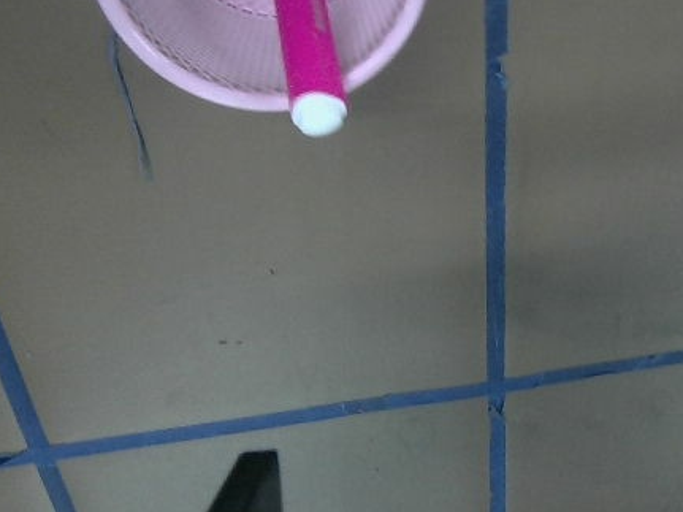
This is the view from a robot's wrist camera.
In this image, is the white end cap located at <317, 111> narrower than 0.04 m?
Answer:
Yes
